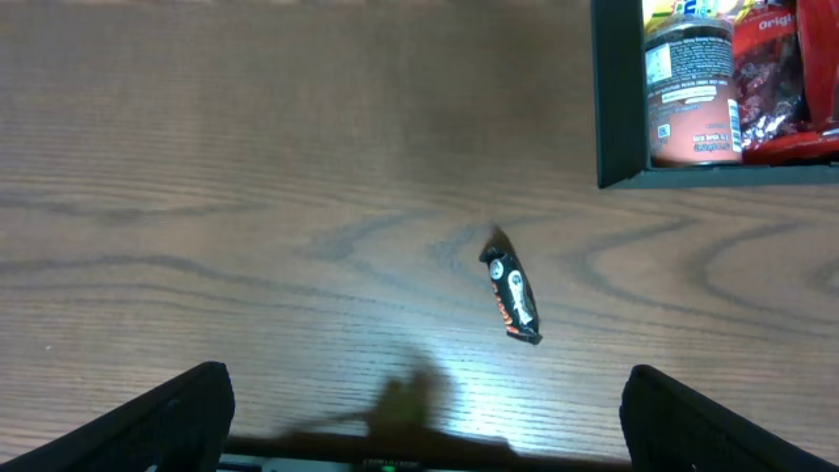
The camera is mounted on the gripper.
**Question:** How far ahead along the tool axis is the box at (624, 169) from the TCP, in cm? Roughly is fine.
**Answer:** 22

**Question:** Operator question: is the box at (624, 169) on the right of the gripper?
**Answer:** Yep

